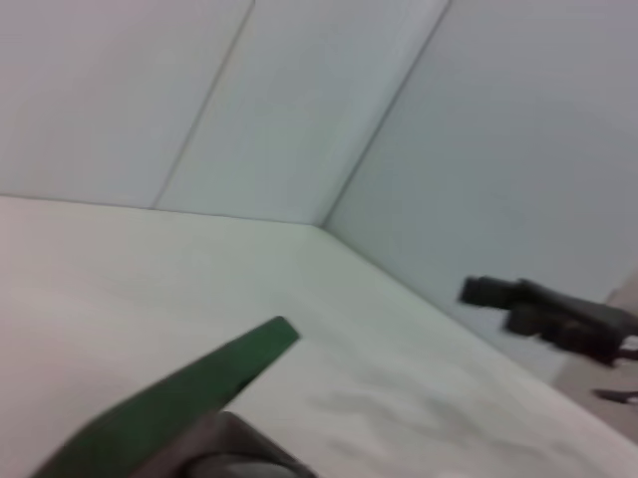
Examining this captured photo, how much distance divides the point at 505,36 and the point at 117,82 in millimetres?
542

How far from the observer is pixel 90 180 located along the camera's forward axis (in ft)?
1.649

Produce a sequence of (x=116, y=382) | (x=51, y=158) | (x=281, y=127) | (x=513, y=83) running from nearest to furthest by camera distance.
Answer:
(x=116, y=382) → (x=51, y=158) → (x=281, y=127) → (x=513, y=83)

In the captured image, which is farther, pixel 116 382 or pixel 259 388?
pixel 259 388

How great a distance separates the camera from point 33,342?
0.323 metres

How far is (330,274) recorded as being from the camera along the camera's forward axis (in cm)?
72.6

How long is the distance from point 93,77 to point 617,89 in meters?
0.611

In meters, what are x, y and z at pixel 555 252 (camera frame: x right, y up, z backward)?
(0.310, -0.013, -0.782)

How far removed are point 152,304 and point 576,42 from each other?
0.627m

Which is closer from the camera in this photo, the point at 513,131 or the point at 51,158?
the point at 51,158

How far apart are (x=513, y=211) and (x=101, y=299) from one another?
575mm

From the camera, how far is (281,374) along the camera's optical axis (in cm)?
43.6

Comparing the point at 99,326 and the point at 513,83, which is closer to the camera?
the point at 99,326

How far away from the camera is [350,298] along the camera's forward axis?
0.683 m

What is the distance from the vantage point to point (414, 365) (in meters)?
0.599

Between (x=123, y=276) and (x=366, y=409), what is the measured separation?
0.205m

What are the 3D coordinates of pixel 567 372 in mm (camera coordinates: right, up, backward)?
(330, -170, -794)

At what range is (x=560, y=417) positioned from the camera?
0.698m

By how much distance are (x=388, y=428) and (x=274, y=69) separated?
364 millimetres

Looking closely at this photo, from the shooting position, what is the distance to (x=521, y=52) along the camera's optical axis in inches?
31.15

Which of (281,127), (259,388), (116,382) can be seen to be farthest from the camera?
(281,127)

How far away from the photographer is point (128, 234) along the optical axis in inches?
20.03

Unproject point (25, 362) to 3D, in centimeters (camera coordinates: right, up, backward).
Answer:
(-14.3, -6.0, -30.5)
